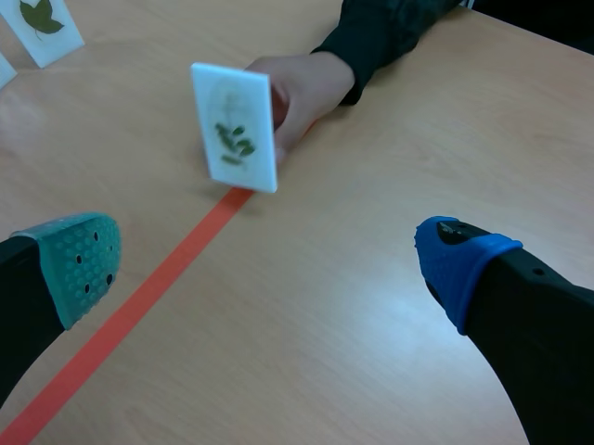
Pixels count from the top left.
farther from camera: the spot at (x=400, y=144) or the spot at (x=497, y=26)?
A: the spot at (x=497, y=26)
B: the spot at (x=400, y=144)
=> A
The spot at (x=580, y=425) is how far from the spot at (x=497, y=26)?
A: 316 millimeters
B: 174 millimeters
C: 574 millimeters
D: 1041 millimeters
=> C
Give me the range from the camera to the spot at (x=420, y=304).
A: 456 millimeters
B: 1052 millimeters
C: 300 millimeters
D: 693 millimeters
=> C
ok so the spot at (x=580, y=425) and the spot at (x=185, y=387), which one is further away from the camera in this shot
A: the spot at (x=185, y=387)
B: the spot at (x=580, y=425)
=> A
Depth of the spot at (x=134, y=179) from the viewer?
A: 350 millimeters
B: 644 millimeters
=> A
In this image, is the spot at (x=537, y=48) over 980 millimeters away from the camera?
A: Yes
B: No
=> B
How far apart, point to point, are the spot at (x=400, y=144) and the spot at (x=134, y=179)?
A: 157 millimeters
B: 273 millimeters
C: 473 millimeters
=> B
